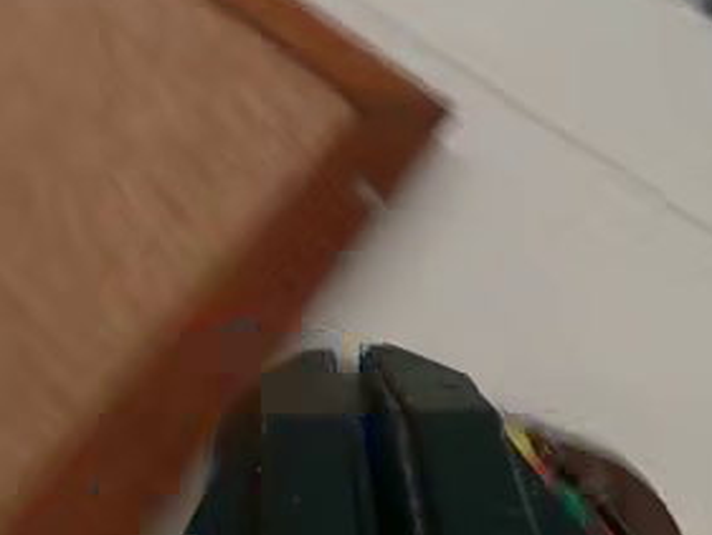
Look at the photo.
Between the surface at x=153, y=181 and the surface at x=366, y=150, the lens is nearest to the surface at x=153, y=181.
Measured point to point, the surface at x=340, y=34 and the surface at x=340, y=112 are 1 in apart.
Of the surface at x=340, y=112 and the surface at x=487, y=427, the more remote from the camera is the surface at x=340, y=112.
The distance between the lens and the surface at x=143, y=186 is 7 in.
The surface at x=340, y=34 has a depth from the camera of 9 in.
